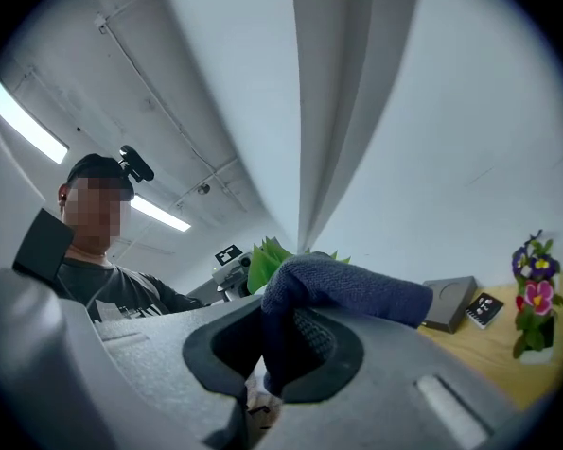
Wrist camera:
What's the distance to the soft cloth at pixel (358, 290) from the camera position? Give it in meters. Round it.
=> about 0.08 meters
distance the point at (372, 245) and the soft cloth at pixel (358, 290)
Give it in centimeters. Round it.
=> about 78 centimeters
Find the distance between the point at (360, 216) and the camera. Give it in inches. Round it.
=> about 26 inches
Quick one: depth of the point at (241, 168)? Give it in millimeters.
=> about 2390 millimeters
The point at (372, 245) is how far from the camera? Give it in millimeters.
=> about 707 millimeters
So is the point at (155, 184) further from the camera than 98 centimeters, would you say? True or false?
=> true
